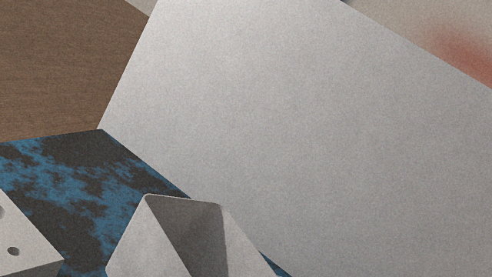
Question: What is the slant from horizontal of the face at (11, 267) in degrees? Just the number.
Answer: 0

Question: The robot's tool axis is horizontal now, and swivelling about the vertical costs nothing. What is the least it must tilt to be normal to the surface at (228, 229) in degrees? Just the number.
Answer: 0

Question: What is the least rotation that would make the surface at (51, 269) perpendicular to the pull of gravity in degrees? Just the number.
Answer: 90

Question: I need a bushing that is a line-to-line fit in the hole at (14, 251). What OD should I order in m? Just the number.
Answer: 0.018

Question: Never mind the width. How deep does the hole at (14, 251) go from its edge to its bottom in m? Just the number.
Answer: 0.009

